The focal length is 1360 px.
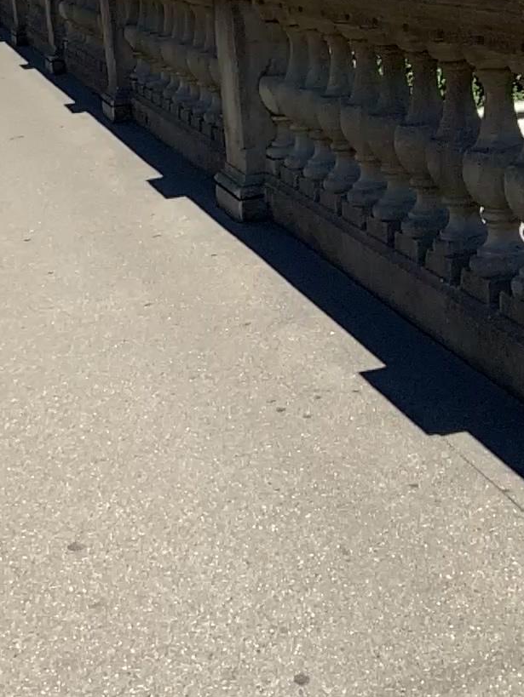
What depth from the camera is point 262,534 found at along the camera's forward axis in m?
2.93

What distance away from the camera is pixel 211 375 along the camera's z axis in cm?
392

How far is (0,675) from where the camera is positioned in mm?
2493

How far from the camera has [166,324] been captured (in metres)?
4.40

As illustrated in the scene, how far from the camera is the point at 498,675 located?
233cm

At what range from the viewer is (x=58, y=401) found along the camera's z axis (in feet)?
12.6

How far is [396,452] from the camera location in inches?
129

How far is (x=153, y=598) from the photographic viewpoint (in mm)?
2704
